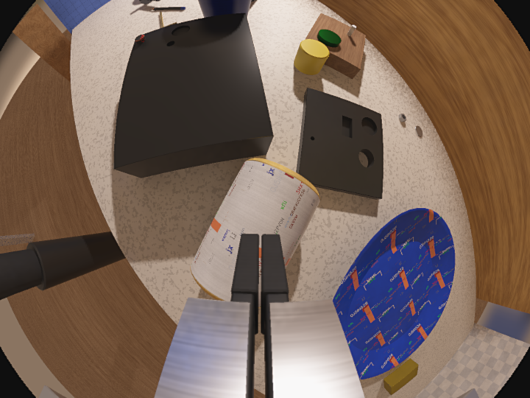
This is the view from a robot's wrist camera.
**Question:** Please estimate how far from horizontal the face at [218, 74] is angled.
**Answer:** 0 deg.

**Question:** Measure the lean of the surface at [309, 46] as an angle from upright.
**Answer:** 90 deg.

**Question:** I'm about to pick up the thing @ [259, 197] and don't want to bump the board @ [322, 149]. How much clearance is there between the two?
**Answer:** 1.0 cm.

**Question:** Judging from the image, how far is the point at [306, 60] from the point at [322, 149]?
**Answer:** 12.0 cm.

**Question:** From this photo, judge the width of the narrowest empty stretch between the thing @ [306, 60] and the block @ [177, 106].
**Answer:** 6.2 cm.

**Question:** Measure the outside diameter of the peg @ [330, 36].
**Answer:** 3.6 cm.

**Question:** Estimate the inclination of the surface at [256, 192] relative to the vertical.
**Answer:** 65 deg.

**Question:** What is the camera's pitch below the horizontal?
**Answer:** 83 deg.

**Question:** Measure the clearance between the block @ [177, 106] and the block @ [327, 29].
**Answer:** 7.7 cm.

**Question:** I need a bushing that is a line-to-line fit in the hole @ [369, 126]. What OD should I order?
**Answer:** 2.6 cm.

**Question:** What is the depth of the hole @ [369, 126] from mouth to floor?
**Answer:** 0.7 cm.

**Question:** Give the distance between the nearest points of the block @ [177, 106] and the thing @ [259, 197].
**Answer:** 1.4 cm.

